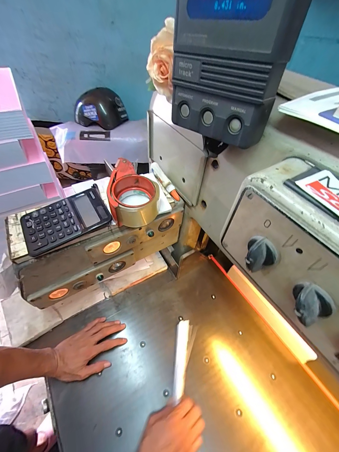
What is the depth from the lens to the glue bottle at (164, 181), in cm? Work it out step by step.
Edges: (151, 163), (179, 201)
True span parallel to the image plane ≈ 11.0 cm
Span in the image = √((179 - 151)² + (201 - 163)²) = 47 px
Focal length ≈ 200 px
Distance = focal length · true span / span in the image = 200 · 11.0 / 47 = 46.8 cm
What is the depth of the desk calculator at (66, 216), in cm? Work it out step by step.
Edges: (24, 238), (103, 201)
True span parallel to the image plane ≈ 16.3 cm
Span in the image = √((103 - 24)² + (238 - 201)²) = 87 px
Distance = focal length · true span / span in the image = 200 · 16.3 / 87 = 37.5 cm
